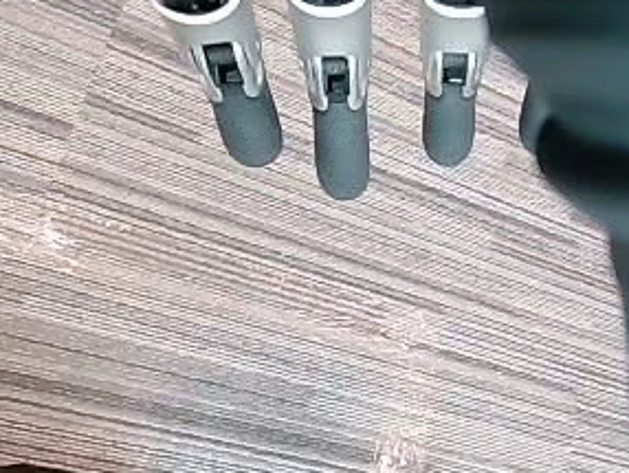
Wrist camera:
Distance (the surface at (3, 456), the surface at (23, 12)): 35.7 cm
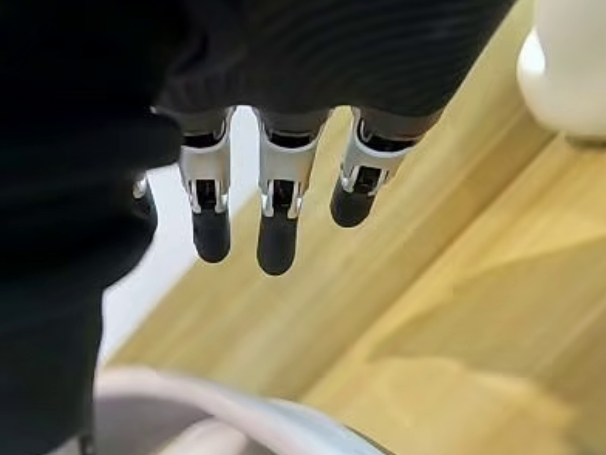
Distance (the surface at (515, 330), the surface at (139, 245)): 13.4 cm
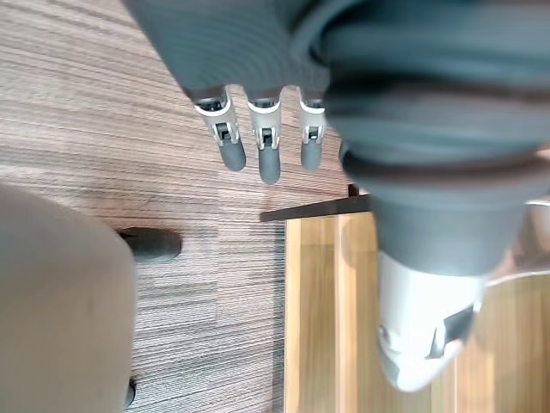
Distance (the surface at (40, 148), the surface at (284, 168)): 47.6 cm
